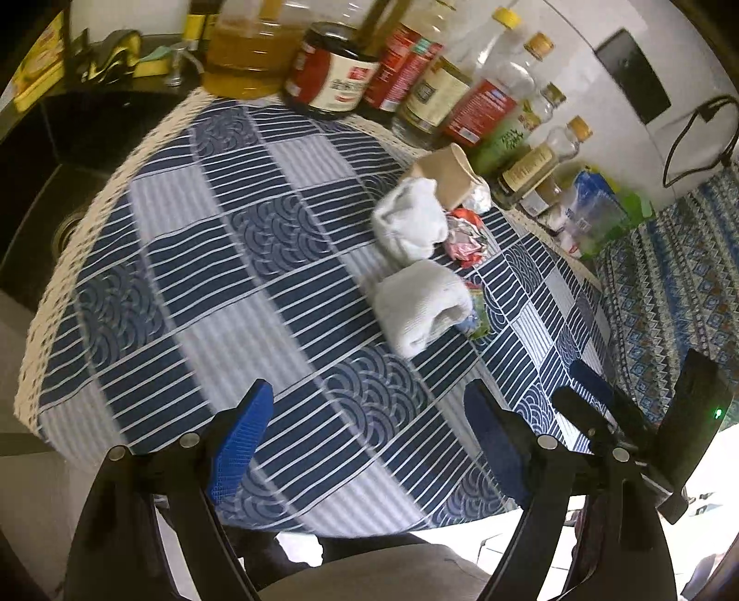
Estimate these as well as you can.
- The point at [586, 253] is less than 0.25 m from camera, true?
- No
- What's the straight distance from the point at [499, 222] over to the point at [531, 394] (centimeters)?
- 24.9 cm
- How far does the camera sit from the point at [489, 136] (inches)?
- 13.8 in
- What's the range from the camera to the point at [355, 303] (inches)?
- 9.2 in
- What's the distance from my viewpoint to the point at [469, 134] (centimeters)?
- 34.5 cm
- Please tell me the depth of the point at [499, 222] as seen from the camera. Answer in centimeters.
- 38.3 cm
